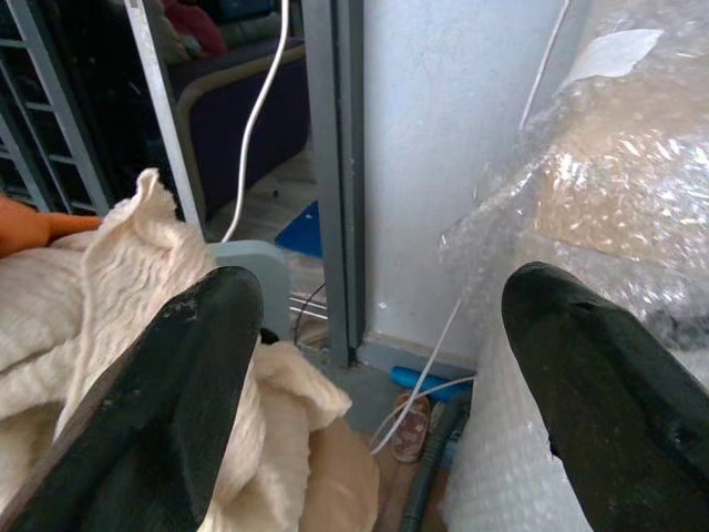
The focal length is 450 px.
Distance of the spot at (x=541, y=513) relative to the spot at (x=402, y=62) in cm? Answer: 64.9
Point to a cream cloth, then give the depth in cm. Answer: (x=78, y=298), 16.1cm
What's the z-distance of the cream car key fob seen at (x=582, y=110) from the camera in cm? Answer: No cream car key fob in this image.
